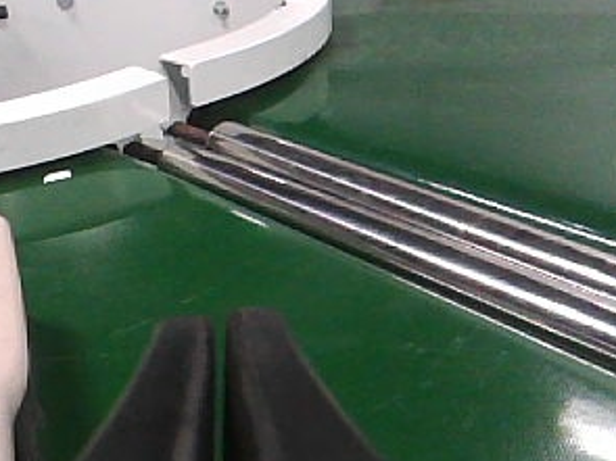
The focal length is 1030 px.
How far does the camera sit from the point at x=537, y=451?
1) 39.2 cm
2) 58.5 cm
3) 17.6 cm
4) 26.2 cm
1)

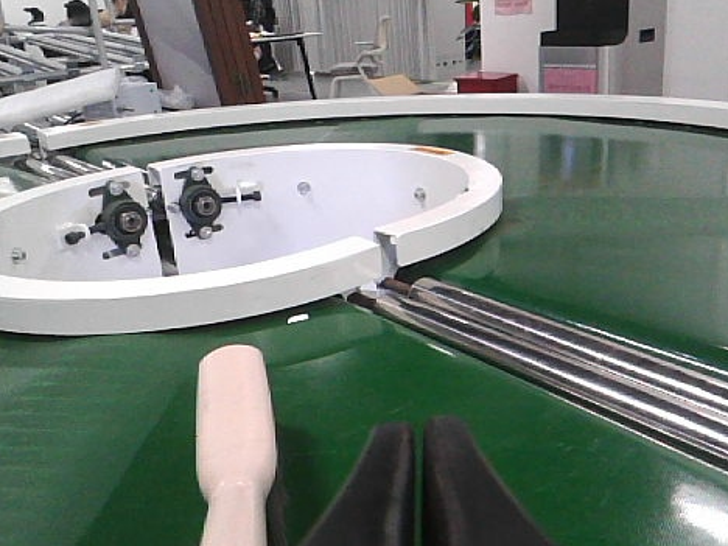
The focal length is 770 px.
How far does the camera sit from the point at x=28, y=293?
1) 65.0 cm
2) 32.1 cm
1)

